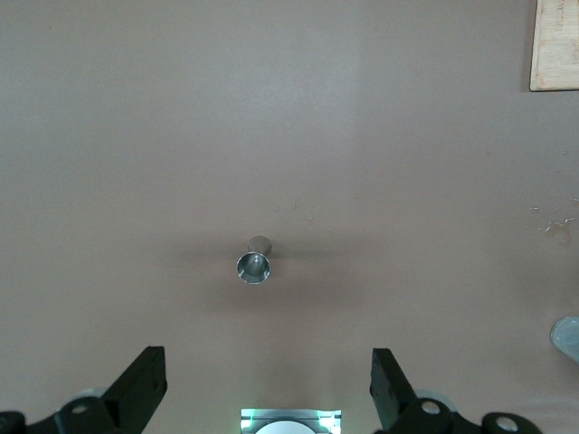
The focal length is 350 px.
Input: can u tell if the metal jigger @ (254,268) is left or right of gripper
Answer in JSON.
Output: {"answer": "left"}
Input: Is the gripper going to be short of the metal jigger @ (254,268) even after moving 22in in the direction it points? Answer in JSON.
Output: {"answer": false}
